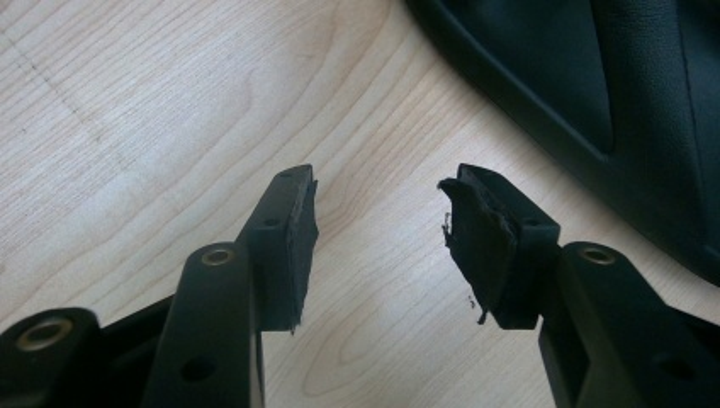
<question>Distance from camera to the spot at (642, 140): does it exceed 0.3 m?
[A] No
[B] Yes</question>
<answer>[A]</answer>
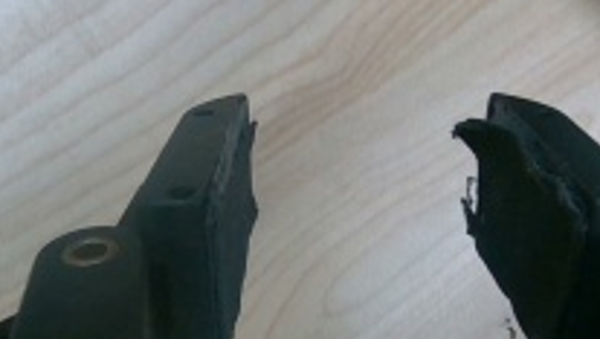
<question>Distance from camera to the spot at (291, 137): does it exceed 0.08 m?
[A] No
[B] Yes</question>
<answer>[B]</answer>
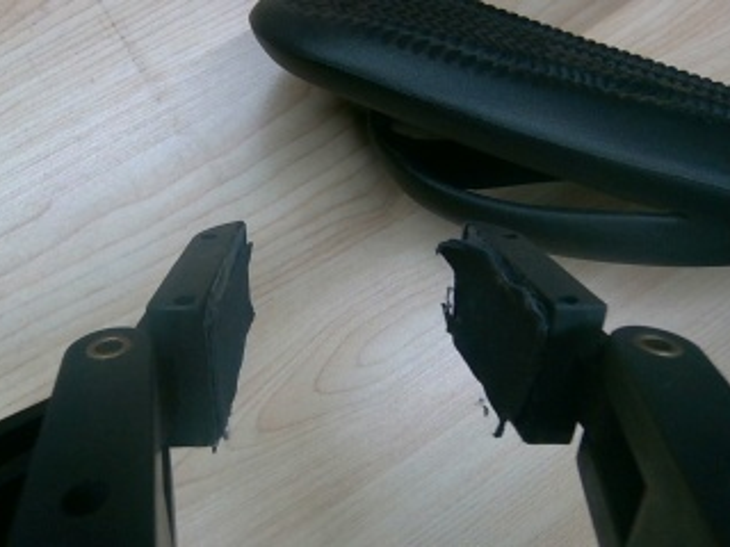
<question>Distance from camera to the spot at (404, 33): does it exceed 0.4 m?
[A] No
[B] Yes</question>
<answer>[A]</answer>
